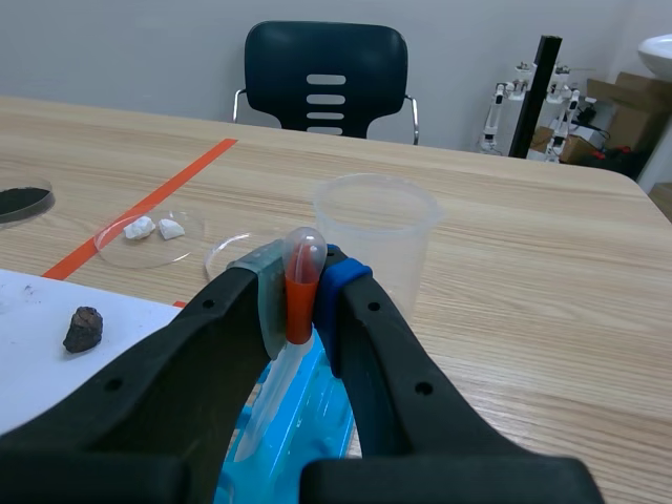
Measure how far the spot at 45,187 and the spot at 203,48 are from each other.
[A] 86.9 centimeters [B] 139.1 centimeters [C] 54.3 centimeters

[A] 86.9 centimeters

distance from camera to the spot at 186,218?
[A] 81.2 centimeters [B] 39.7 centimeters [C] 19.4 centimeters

[B] 39.7 centimeters

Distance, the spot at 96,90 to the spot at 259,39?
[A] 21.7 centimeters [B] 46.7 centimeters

[B] 46.7 centimeters

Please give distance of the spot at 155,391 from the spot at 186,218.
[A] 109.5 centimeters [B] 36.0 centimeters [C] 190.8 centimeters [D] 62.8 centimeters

[B] 36.0 centimeters

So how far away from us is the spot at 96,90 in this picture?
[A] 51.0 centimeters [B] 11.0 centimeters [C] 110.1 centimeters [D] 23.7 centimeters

[C] 110.1 centimeters

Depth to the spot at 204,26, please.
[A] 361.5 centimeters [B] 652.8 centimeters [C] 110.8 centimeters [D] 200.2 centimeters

[C] 110.8 centimeters

